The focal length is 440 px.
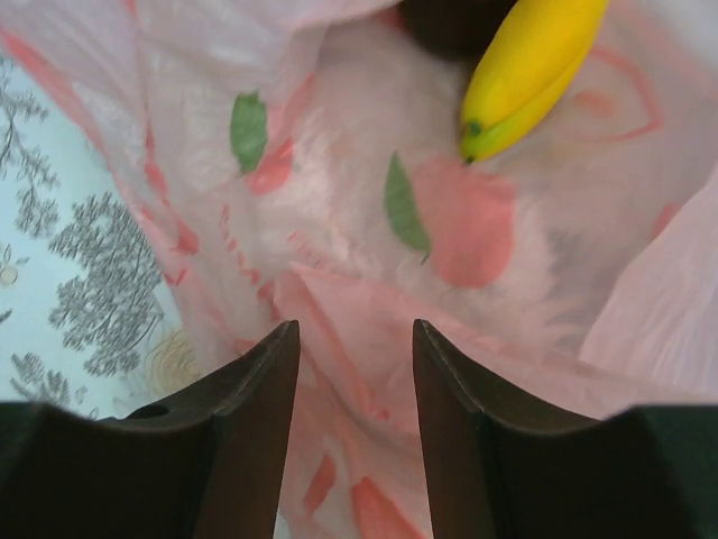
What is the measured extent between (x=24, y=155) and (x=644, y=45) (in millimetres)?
329

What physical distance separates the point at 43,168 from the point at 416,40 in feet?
0.62

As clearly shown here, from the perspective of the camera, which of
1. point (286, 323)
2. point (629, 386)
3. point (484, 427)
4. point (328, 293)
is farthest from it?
point (629, 386)

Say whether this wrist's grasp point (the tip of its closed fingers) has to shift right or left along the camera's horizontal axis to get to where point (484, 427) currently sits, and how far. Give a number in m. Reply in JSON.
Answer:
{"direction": "right", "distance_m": 0.020}

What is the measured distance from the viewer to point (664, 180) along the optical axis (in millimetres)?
248

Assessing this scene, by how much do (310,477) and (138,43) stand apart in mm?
209

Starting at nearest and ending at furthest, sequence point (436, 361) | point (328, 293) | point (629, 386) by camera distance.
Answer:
point (436, 361)
point (328, 293)
point (629, 386)

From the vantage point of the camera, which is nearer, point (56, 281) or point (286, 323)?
point (286, 323)

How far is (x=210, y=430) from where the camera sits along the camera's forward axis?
0.06m

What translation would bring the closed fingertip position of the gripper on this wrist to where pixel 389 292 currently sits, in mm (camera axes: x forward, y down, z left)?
(57, -11, -16)

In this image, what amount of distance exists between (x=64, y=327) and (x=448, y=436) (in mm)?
183

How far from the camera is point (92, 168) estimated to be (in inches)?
7.87

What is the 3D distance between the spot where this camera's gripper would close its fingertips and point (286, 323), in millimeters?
24

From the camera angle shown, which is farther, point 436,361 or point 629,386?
point 629,386

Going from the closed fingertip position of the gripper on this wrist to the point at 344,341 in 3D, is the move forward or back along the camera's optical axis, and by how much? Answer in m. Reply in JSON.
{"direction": "forward", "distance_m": 0.040}

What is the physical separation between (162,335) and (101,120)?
0.10m

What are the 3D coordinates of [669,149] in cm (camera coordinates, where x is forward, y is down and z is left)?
(25.0, -7.1, -17.8)

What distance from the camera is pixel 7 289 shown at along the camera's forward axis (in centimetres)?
19.1

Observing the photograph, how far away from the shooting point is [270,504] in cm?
10.3

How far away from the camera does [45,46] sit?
19.5 centimetres

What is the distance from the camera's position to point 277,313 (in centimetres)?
19.7

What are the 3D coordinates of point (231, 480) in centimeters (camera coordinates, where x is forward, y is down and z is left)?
(7.1, 3.3, 2.1)

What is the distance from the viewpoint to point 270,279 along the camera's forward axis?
0.661ft

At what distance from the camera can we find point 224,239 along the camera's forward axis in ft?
0.66

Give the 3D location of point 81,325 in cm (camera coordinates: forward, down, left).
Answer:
(19.5, 2.3, 12.4)

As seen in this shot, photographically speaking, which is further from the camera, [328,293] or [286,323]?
[328,293]

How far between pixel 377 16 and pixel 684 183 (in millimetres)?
196
